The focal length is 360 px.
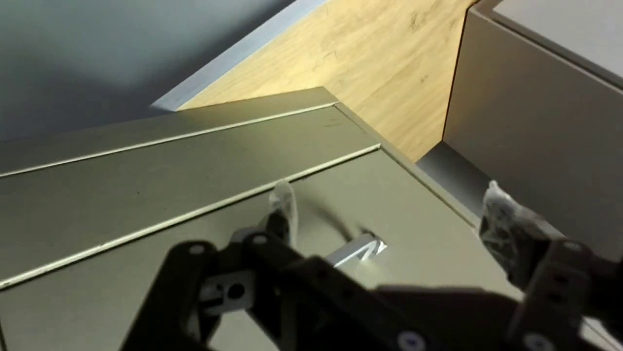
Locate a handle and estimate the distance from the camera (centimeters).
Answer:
[352, 248], 25.5 centimeters

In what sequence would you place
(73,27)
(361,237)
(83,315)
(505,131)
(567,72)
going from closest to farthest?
(83,315) → (361,237) → (73,27) → (567,72) → (505,131)

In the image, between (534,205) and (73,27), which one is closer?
(73,27)

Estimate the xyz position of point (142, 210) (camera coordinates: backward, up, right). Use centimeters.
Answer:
(-26.8, -2.5, -12.8)

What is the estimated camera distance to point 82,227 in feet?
0.806

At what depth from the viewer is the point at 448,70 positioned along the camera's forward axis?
70.3 cm

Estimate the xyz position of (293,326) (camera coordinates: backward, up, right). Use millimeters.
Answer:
(-96, -40, -5)

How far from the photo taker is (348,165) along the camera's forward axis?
1.237 ft

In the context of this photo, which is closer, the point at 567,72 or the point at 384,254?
the point at 384,254

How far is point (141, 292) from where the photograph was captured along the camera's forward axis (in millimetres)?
226

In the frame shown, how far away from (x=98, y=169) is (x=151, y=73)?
15.4cm

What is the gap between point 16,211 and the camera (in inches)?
9.52

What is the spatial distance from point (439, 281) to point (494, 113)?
0.583 meters

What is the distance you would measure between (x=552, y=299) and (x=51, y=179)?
0.312 m

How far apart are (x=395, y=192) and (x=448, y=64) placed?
1.410ft

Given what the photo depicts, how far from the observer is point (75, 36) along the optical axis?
347 mm

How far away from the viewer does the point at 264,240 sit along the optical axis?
0.115 metres

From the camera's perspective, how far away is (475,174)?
0.952 metres
